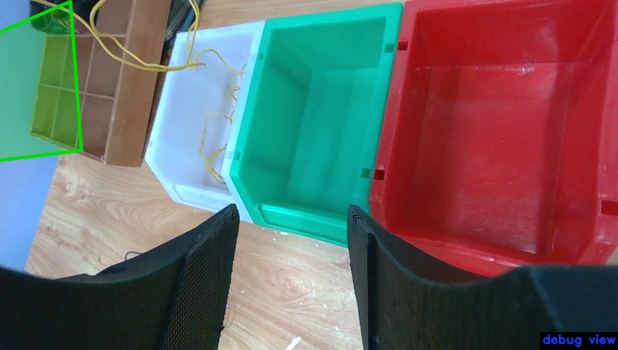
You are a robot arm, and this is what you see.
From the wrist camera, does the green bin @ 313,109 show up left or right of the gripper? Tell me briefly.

From what I can see, right.

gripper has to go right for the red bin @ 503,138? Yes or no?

yes

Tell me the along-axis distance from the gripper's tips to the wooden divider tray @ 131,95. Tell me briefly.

About 272 mm.

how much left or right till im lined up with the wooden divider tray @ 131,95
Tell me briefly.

About 232 mm to the left, I think.

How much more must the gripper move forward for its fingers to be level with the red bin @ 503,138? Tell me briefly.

Around 94 mm to go.

